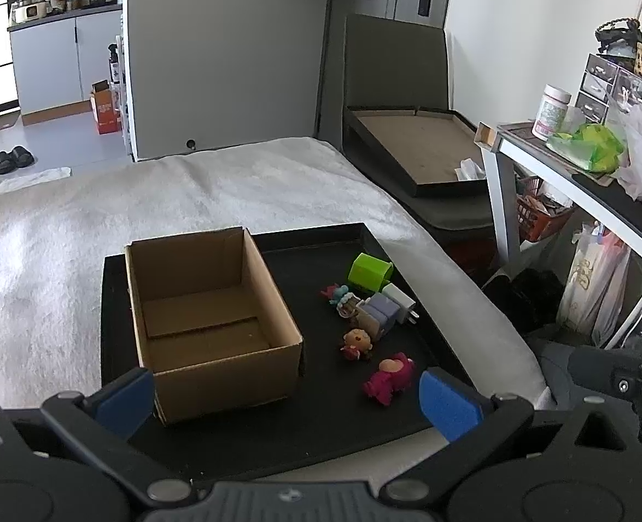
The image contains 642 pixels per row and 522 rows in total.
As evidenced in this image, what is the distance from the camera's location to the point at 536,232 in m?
0.757

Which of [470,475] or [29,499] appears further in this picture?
[470,475]

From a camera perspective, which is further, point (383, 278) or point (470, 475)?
point (383, 278)

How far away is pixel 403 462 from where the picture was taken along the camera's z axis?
1.232 feet

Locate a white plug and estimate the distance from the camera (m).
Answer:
(403,301), 0.520 m

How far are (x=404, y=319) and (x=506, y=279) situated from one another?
49.0 centimetres

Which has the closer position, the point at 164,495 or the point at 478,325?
the point at 164,495

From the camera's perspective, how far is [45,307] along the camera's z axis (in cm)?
46.3

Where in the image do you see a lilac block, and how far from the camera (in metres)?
(379, 313), 0.489 metres

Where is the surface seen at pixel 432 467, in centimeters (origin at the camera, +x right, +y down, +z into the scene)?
(2.1, 3.7, 6.5)

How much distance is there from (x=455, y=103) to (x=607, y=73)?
2.027 ft

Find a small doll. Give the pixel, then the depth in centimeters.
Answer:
(356, 343), 46.9 centimeters

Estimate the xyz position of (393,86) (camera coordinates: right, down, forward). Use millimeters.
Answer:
(212, -492, 1069)

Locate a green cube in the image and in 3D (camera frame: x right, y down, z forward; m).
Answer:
(371, 272), at (0.067, 0.015, 0.539)

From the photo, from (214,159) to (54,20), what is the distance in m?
2.199

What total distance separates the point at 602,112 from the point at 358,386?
69.4cm

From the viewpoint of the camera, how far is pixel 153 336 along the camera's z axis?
0.436 meters

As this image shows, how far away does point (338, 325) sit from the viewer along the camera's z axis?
51.5cm

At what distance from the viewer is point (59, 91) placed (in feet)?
7.084

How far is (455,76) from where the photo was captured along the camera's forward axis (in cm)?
113.3

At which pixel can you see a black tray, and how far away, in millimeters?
(326,435), 392 millimeters

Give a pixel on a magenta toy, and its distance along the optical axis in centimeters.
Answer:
[390,377], 43.3 centimeters

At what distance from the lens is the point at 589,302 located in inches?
27.89
